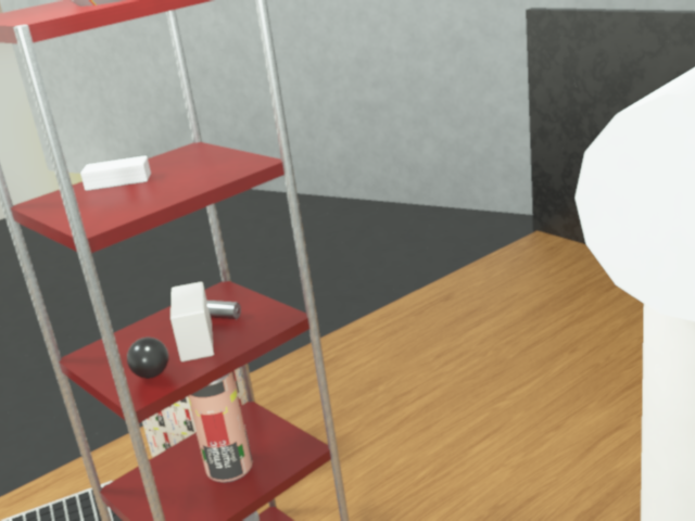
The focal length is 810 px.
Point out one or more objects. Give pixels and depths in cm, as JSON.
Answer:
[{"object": "ball", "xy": [148, 357], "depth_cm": 75.7}, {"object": "can", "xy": [222, 430], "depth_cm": 86.1}, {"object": "block", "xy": [191, 321], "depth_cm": 78.5}]

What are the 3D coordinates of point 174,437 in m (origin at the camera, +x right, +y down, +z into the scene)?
(-0.260, 0.266, 1.205)

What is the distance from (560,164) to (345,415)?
0.775 m

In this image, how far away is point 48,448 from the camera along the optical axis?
2.650 meters

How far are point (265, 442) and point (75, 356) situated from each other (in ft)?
0.812

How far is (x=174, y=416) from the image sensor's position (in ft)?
3.886

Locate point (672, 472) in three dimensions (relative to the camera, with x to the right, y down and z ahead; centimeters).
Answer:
(16.6, 10.9, 42.3)

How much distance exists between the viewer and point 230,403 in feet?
2.813

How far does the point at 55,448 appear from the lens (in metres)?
2.645

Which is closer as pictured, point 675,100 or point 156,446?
point 675,100

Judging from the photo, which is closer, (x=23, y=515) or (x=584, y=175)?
(x=584, y=175)

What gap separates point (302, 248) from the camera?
2.685ft

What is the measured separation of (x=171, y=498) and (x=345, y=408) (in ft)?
1.567

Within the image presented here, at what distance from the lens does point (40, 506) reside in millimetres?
1180

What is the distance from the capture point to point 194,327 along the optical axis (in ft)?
2.585

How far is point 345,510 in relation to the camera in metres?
0.961

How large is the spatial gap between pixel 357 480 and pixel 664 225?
87.3 cm

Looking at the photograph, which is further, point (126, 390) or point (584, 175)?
point (126, 390)
